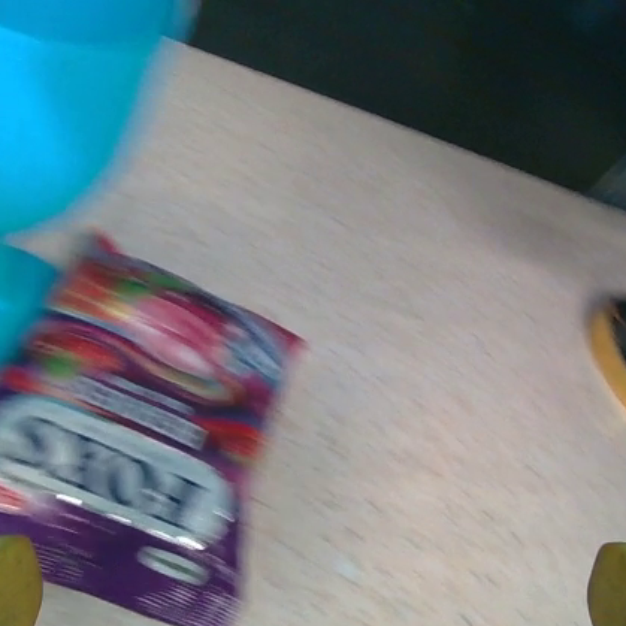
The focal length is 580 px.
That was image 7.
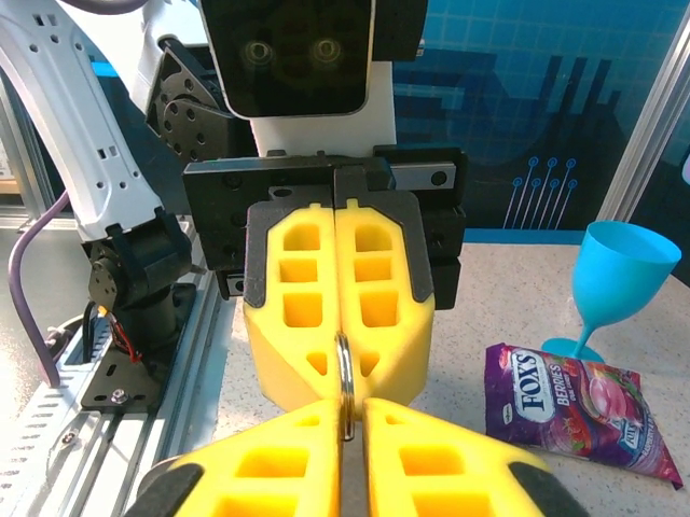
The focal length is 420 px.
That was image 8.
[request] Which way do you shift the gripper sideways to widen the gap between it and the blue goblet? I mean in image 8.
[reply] Left.
